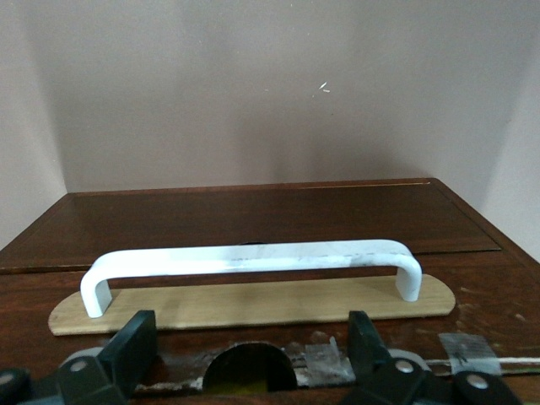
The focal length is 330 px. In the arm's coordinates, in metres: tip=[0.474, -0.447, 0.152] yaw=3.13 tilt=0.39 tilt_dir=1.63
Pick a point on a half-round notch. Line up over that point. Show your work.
Half-round notch: at (245, 375)
Where the gripper would land: (252, 329)
Error right in the picture ≈ -0.002 m
Error up in the picture ≈ 0.002 m
Picture right, in the arm's axes = (cos(yaw), sin(yaw)) = (cos(3.13), sin(3.13)) = (-1.000, 0.012)
Picture up, in the arm's axes = (-sin(yaw), cos(yaw)) = (-0.012, -1.000)
Move = error right × picture right + error up × picture up = -0.002 × (-1.000, 0.012) + 0.002 × (-0.012, -1.000) = (0.002, -0.002) m
New position = tip + move = (0.474, -0.447) + (0.002, -0.002) = (0.476, -0.449) m
Distance to move = √(0.002² + (-0.002)²) = 0.003 m
Lined up before the move (within 0.02 m)? 0.003 < 0.02, so yes
